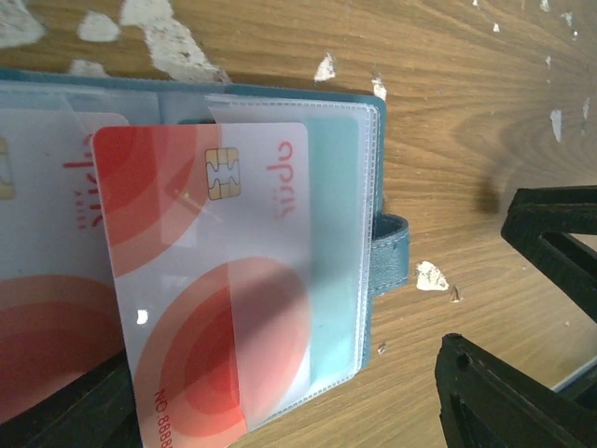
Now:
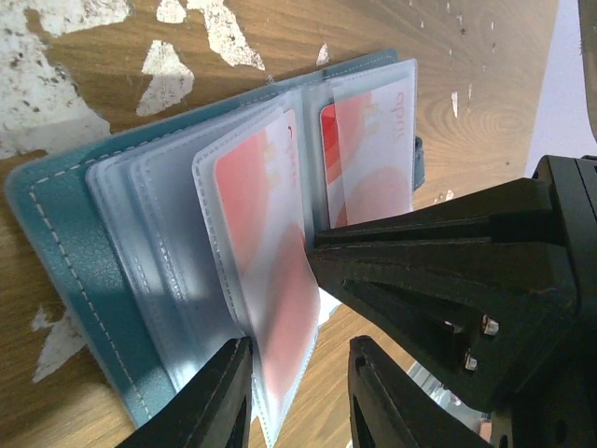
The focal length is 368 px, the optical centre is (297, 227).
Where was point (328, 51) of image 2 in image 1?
[334, 65]
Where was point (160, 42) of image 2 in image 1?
[85, 62]
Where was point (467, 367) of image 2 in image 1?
out of view
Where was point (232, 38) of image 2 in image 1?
[186, 55]
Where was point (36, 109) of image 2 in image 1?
out of view
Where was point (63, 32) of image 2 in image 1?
out of view
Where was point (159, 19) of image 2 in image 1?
[82, 37]
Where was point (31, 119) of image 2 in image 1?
out of view
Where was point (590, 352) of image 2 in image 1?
out of view
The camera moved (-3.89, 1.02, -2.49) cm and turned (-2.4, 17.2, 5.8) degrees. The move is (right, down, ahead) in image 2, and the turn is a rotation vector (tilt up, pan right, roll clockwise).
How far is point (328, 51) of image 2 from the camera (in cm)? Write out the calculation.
Same point in image 1: (334, 65)
Lens distortion: small
Without the rotation = (334, 65) rotated by (2.4, -17.2, -5.8) degrees = (204, 45)
Shift in x = 204 − 328 = -124 px
Pixels from centre = 204 − 297 = -93 px
Depth = (focal length × move right − pixels from centre × move ahead) ÷ shift = (368 × (-3.89) − (-93) × (-2.49)) ÷ (-124) = (-1431.52 − 231.57) ÷ (-124) = -1663.09 ÷ (-124) = 13.4 cm
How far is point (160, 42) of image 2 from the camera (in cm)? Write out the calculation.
Same point in image 1: (85, 62)
Lens distortion: small
Without the rotation = (85, 62) rotated by (2.4, -17.2, -5.8) degrees = (-132, 28)
Shift in x = -132 − 160 = -292 px
Pixels from centre = -132 − 297 = -429 px
Depth = (focal length × move right − pixels from centre × move ahead) ÷ shift = (368 × (-3.89) − (-429) × (-2.49)) ÷ (-292) = (-1431.52 − 1068.21) ÷ (-292) = -2499.73 ÷ (-292) = 8.6 cm
